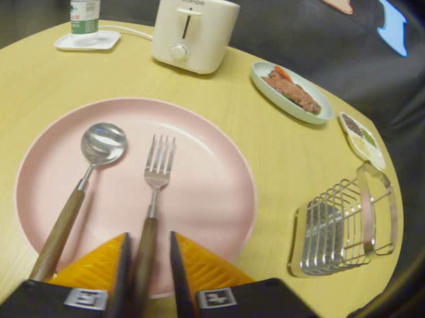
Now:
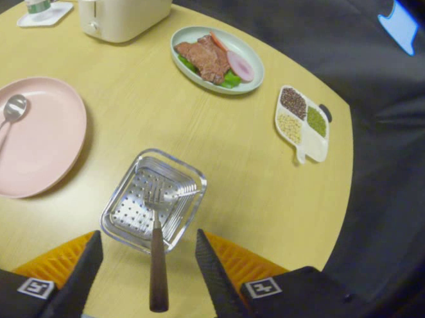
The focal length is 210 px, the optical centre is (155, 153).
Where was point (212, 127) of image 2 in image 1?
[322, 155]
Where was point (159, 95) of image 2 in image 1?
[273, 129]
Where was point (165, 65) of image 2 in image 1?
[257, 99]
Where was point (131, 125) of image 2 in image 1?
[268, 162]
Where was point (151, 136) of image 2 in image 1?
[289, 171]
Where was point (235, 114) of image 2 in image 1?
[328, 141]
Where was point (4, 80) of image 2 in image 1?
[58, 107]
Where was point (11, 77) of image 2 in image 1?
[71, 103]
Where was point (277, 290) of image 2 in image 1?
on the gripper
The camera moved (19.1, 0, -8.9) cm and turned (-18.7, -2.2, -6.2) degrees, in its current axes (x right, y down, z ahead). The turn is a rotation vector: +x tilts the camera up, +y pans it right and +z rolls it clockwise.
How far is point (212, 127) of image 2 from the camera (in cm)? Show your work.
Match in image 1: (322, 155)
Lens distortion: too large to triangulate
Depth ≈ 33.4 cm
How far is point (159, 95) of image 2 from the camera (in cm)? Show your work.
Match in image 1: (273, 129)
Lens distortion: too large to triangulate
Depth ≈ 34.0 cm
